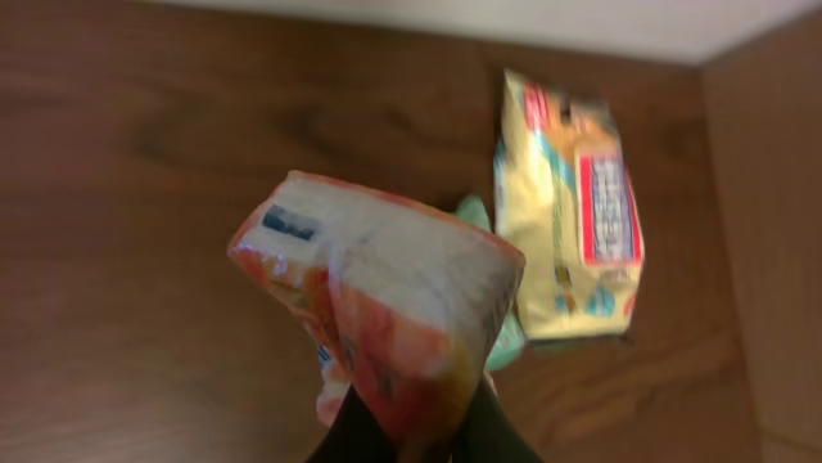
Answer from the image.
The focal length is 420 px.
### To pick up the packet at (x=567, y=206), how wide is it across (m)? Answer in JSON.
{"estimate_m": 0.102}

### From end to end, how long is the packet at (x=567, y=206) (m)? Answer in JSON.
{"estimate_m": 0.181}

